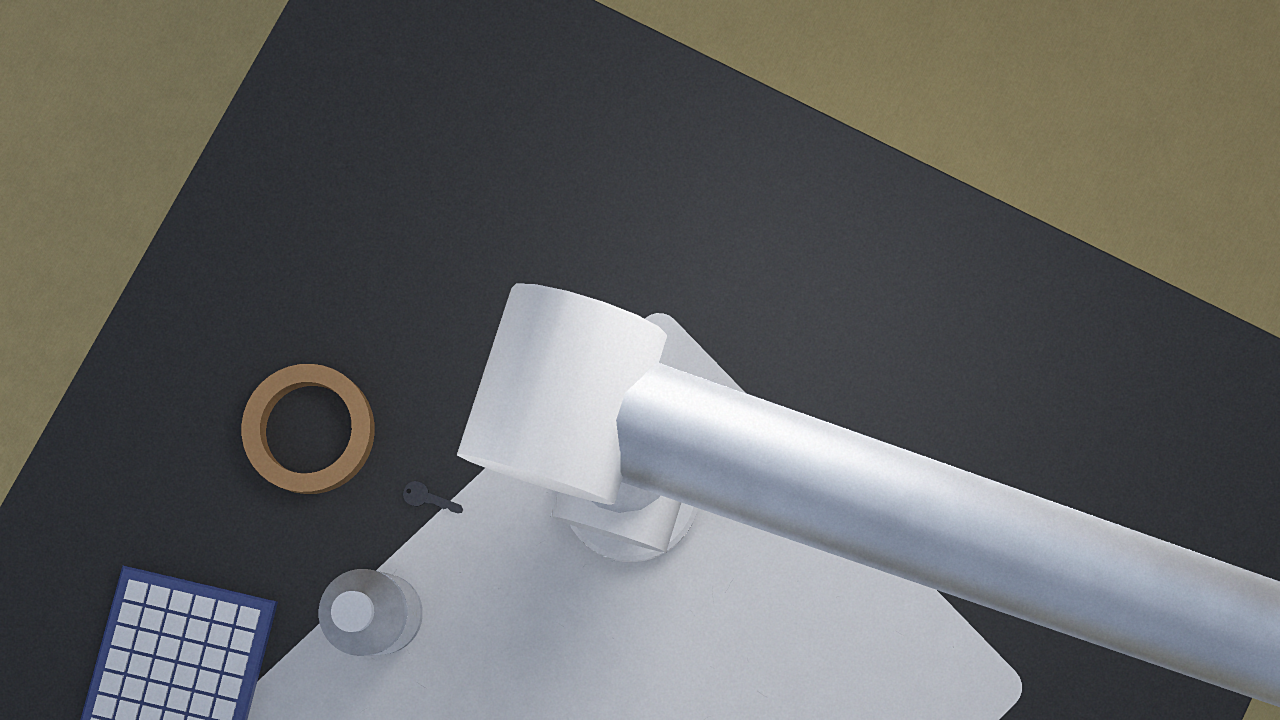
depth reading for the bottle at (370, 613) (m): 1.31
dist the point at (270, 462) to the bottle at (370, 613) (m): 0.21
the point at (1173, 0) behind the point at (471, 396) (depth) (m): 0.69
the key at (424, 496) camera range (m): 1.47
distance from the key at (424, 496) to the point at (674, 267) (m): 0.28
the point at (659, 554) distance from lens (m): 1.44
